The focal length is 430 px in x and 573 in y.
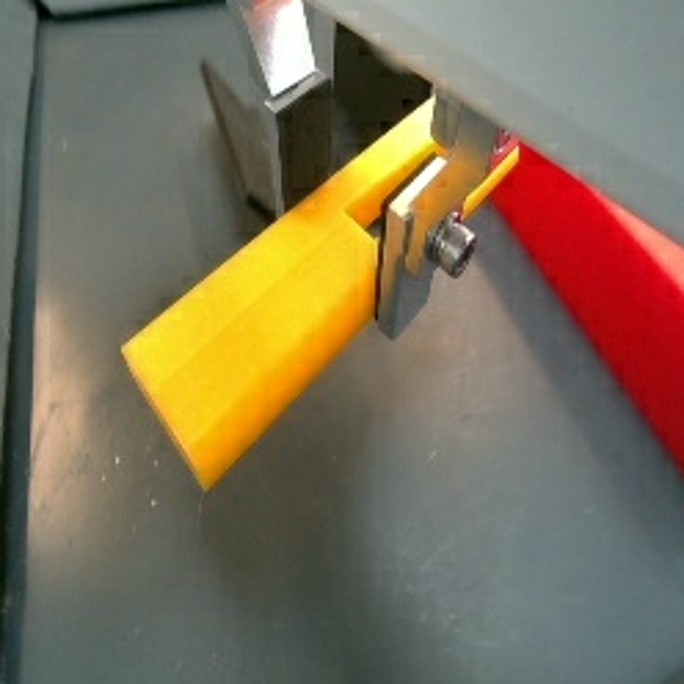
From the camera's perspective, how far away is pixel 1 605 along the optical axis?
15.1 centimetres

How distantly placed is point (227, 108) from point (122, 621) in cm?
21.7

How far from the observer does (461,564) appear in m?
0.171

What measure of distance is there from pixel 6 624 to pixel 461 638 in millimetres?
164

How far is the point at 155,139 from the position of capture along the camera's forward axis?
303 millimetres

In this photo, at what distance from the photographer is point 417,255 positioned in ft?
0.382

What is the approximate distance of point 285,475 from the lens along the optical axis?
184 mm

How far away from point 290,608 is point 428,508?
0.064m

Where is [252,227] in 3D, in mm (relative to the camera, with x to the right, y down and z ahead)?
(-55, -53, 262)

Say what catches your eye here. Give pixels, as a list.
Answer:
- fixture (260, 122)

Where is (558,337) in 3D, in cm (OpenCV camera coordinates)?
(11.6, -0.2, 23.4)

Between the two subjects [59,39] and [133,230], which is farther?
[59,39]

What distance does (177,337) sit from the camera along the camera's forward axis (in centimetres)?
11.4

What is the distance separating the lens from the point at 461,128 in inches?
4.00

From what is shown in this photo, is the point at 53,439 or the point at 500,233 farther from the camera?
the point at 500,233

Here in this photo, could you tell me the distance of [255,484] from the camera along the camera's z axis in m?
0.181

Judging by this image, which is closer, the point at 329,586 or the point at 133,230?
the point at 329,586

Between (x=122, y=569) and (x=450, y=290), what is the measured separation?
7.47 inches
